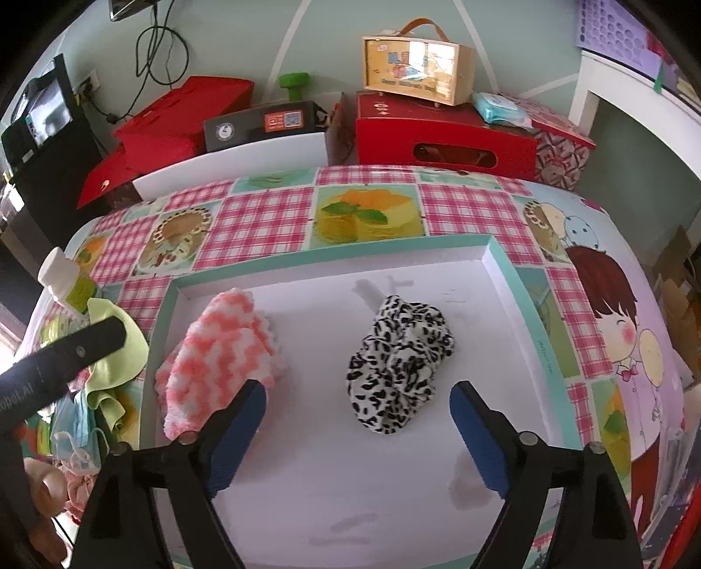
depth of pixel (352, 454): 15.2 cm.
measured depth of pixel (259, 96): 48.5 cm.
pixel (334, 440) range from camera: 15.7 cm.
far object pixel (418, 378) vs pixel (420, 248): Pixel (420, 248).
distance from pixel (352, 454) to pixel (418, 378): 6.5 cm.
